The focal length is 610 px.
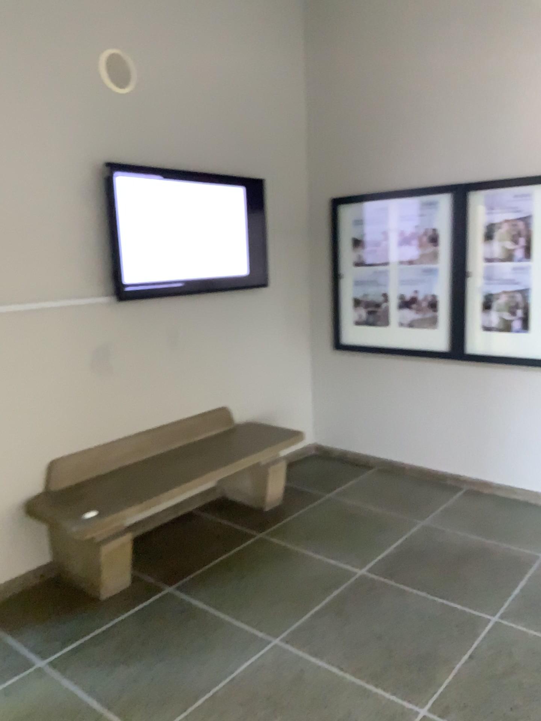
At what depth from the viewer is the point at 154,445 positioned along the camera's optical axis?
363cm

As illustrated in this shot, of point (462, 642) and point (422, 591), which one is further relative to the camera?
point (422, 591)

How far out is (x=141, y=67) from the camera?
11.1 feet

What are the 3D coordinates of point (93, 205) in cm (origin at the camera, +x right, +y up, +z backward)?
(-94, 79, -325)

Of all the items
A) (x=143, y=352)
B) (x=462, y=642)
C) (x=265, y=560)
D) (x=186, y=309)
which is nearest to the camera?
(x=462, y=642)

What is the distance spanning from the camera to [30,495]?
121 inches

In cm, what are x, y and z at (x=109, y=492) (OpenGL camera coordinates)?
(-80, -70, -303)

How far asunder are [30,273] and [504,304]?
278 centimetres

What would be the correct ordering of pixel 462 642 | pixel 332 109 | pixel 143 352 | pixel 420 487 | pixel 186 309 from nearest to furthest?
pixel 462 642, pixel 143 352, pixel 186 309, pixel 420 487, pixel 332 109

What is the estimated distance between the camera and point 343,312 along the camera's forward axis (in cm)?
449

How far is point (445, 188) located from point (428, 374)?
124 centimetres

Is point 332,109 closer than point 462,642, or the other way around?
point 462,642

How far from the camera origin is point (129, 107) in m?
3.36

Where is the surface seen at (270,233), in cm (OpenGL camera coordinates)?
(1, 85, -436)

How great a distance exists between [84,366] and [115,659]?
57.8 inches

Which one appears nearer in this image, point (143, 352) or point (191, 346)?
point (143, 352)

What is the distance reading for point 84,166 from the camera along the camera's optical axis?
3180mm

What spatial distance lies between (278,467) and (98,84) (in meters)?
2.43

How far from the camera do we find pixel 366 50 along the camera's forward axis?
4.14 metres

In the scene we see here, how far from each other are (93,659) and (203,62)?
10.8 ft

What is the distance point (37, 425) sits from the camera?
10.1 feet

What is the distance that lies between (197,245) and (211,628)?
2.17 m

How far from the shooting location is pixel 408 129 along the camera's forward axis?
4.00 metres
